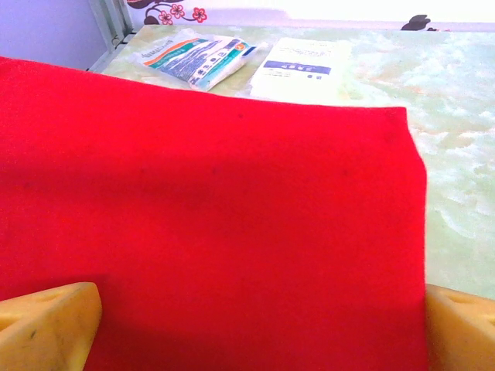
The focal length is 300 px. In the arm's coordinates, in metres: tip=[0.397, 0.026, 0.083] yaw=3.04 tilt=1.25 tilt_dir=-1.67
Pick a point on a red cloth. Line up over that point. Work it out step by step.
Red cloth: at (246, 233)
Spot straight below the gripper: (251, 280)
Gap right in the image ≈ -0.001 m
Gap up in the image ≈ 0.012 m
Image right, in the arm's axes = (cos(yaw), sin(yaw)) = (cos(3.04), sin(3.04)) = (-0.995, 0.101)
Image up, in the arm's axes = (-sin(yaw), cos(yaw)) = (-0.101, -0.995)
Move = gap right × image right + gap up × image up = -0.001 × (-0.995, 0.101) + 0.012 × (-0.101, -0.995) = (0.000, -0.012) m
Goal = tip + move = (0.397, 0.026) + (0.000, -0.012) = (0.397, 0.014) m
Length of the move = √(0.000² + (-0.012)²) = 0.012 m
Lined up to begin with (within 0.02 m)? 0.012 < 0.02, so yes
